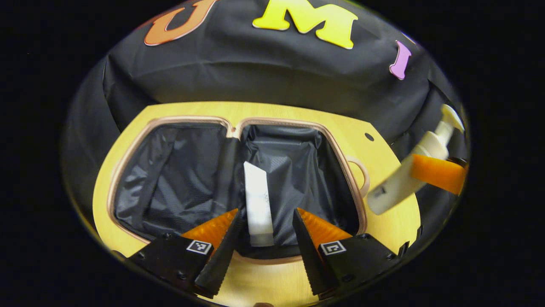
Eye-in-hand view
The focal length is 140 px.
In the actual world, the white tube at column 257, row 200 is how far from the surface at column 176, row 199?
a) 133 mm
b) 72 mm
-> a
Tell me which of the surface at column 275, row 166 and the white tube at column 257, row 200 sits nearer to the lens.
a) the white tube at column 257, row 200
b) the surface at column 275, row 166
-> a
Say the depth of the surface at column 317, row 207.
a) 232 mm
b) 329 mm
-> a
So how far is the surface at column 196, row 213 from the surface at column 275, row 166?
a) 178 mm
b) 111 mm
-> a
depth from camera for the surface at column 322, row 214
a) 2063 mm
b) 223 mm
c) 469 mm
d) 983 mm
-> b
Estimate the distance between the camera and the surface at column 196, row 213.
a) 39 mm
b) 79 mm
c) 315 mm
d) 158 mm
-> d
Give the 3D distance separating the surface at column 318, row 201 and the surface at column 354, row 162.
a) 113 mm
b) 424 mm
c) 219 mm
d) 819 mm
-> c
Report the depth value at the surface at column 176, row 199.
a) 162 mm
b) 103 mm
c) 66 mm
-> a
